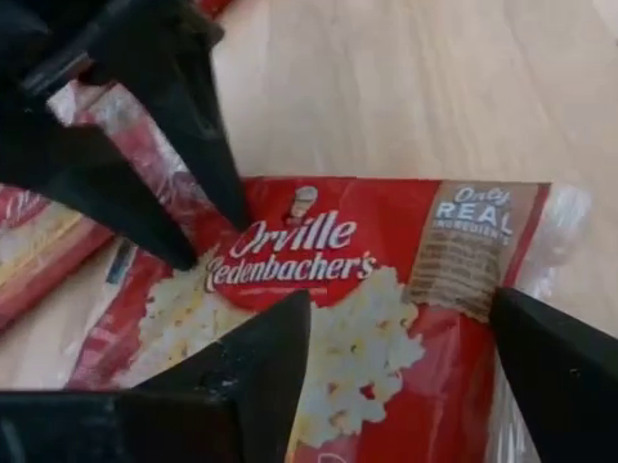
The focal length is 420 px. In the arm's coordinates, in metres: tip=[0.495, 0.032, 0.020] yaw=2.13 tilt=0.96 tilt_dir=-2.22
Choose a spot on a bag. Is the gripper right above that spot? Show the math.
Bag: pixel (357, 283)
Spot straight below the gripper: (407, 310)
Error right in the image ≈ -0.016 m
Error up in the image ≈ 0.011 m
Image right, in the arm's axes = (cos(yaw), sin(yaw)) = (cos(2.13), sin(2.13)) = (-0.531, 0.848)
Image up, in the arm's axes = (-sin(yaw), cos(yaw)) = (-0.848, -0.531)
Move = error right × image right + error up × image up = -0.016 × (-0.531, 0.848) + 0.011 × (-0.848, -0.531) = (-0.001, -0.019) m
Goal = tip + move = (0.495, 0.032) + (-0.001, -0.019) = (0.494, 0.013) m
Distance to move = √((-0.001)² + (-0.019)²) = 0.019 m
Lined up (within 0.02 m)? 0.019 < 0.02, so yes
